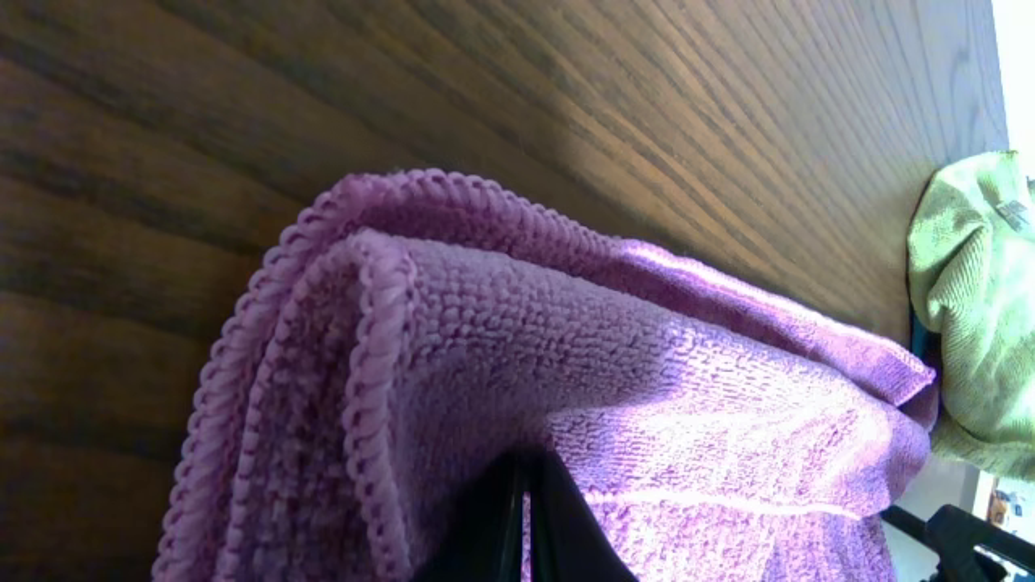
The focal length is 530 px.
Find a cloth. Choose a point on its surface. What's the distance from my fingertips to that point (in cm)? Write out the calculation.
Where the fingertips would meet: pixel (515, 478), depth ≈ 9.5 cm
Cloth: pixel (972, 251), depth ≈ 28.0 cm
Ahead = object depth - fingertip depth = 28.0 - 9.5 = 18.5 cm
Right of the fingertips ≈ 24.4 cm
Down from the fingertips ≈ -5.6 cm
Distance = sqrt(ahead^2 + right^2 + down^2) = sqrt(18.5^2 + 24.4^2 + (-5.6)^2) = 31.1 cm
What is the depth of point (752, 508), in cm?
16.8
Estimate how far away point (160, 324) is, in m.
0.06
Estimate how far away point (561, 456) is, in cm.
10.0
